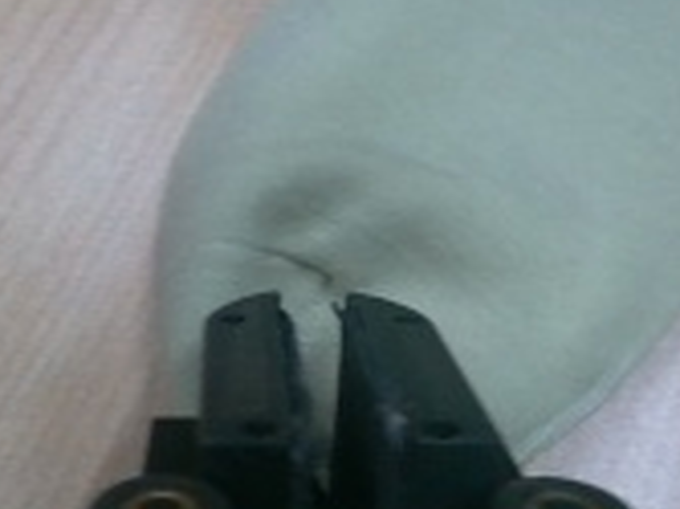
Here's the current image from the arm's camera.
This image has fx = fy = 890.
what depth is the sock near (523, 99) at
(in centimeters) approximately 12.2 cm
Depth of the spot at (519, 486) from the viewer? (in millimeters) approximately 74 mm
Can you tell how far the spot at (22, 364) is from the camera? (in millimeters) approximately 113 mm
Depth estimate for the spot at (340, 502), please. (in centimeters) approximately 8.9 cm
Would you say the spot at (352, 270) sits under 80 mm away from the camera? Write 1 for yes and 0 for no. 0
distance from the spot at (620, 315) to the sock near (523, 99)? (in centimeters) approximately 3.1 cm
